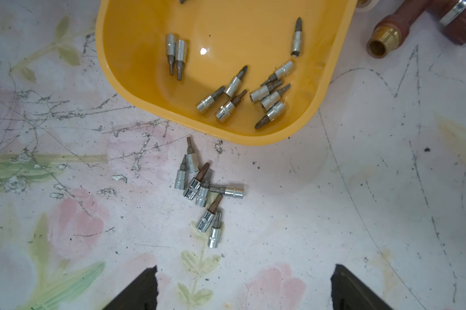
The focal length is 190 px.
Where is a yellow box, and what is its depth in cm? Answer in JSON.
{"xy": [242, 32], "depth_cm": 19.0}
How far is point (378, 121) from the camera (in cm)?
18.8
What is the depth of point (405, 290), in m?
0.189
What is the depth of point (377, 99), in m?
0.187
